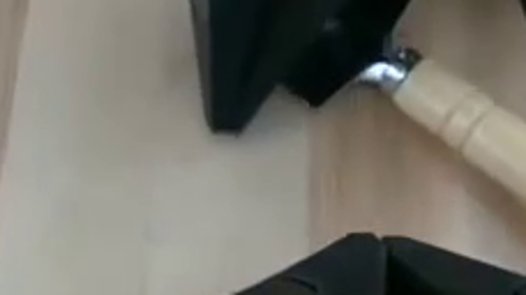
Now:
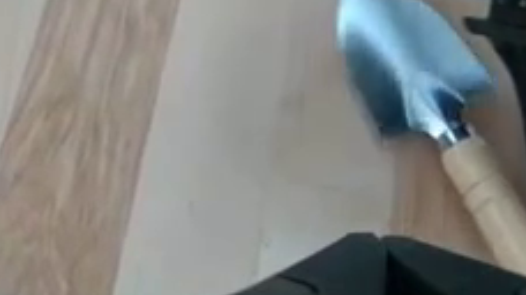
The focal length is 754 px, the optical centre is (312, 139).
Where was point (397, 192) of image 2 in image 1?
[313, 153]
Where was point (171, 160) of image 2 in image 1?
[37, 158]
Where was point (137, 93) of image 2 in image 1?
out of view
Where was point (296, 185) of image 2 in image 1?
[189, 163]
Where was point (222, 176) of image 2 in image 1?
[99, 167]
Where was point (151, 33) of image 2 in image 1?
[3, 13]
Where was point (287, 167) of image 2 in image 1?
[176, 143]
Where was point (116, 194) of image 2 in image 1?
out of view
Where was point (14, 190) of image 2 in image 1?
out of view
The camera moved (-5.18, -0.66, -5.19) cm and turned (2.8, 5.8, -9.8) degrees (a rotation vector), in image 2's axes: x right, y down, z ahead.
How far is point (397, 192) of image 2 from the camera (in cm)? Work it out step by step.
Match in image 1: (313, 153)
Lens distortion: small
Corrected for the turn = (313, 153) rotated by (-2.8, -5.8, 9.8) degrees = (231, 183)
Parallax in x = 231 - 397 = -166 px
Pixels from centre = 231 - 312 = -81 px
Depth = (focal length * move right - pixels from centre * move ahead) / parallax = (754 * (-5.18) - (-81) * (-5.19)) / (-166) = (-3905.72 - 420.39) / (-166) = -4326.11 / (-166) = 26.1 cm
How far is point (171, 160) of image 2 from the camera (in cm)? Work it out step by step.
Match in image 1: (37, 158)
Lens distortion: small
Corrected for the turn = (37, 158) rotated by (-2.8, -5.8, 9.8) degrees = (-55, 140)
Parallax in x = -55 - 171 = -226 px
Pixels from centre = -55 - 312 = -367 px
Depth = (focal length * move right - pixels from centre * move ahead) / parallax = (754 * (-5.18) - (-367) * (-5.19)) / (-226) = (-3905.72 - 1904.73) / (-226) = -5810.45 / (-226) = 25.7 cm
